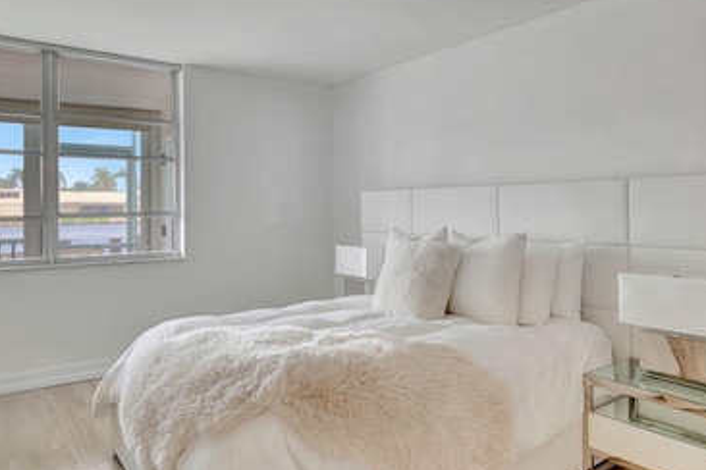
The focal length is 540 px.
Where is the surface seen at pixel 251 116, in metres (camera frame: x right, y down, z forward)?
(-0.88, -1.05, 4.81)

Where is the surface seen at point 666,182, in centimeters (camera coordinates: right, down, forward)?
(151, -26, 253)

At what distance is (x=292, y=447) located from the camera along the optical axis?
5.27ft

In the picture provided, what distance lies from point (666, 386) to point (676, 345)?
19cm

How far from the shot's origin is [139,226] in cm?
460

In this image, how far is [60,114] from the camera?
410cm

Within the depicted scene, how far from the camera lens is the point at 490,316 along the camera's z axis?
2693mm

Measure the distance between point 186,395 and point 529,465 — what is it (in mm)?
1416

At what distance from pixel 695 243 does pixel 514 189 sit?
1086 millimetres

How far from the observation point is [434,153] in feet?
13.3

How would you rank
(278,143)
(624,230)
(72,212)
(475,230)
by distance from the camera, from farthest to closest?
(278,143) → (72,212) → (475,230) → (624,230)

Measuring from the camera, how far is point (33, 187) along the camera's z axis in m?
4.07

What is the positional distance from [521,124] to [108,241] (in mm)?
3250

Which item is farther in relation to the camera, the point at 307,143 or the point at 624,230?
the point at 307,143

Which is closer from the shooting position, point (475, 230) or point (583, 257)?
point (583, 257)

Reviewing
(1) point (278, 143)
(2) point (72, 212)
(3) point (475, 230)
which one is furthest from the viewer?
(1) point (278, 143)

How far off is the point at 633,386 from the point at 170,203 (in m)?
3.73

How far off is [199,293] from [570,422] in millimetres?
3158

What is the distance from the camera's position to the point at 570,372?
95.9 inches

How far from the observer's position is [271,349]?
2.03 meters

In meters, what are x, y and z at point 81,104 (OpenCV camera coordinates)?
(-2.09, -1.01, 4.31)

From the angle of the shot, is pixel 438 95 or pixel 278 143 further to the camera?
pixel 278 143

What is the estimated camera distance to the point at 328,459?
1.62 m
